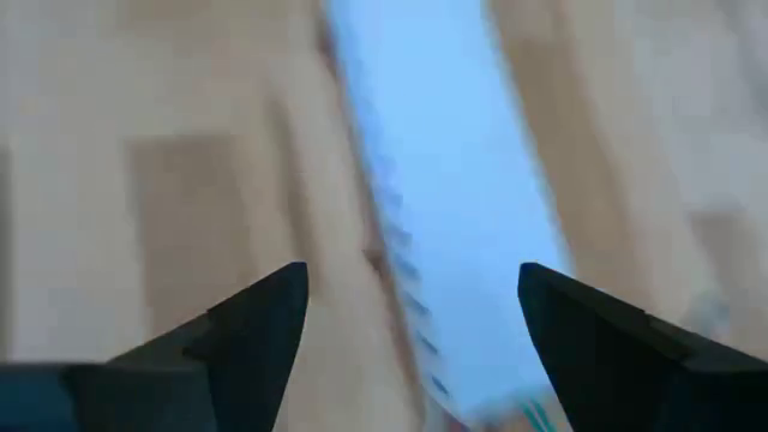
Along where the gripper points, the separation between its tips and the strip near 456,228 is 57 millimetres.
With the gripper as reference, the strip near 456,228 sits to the right.
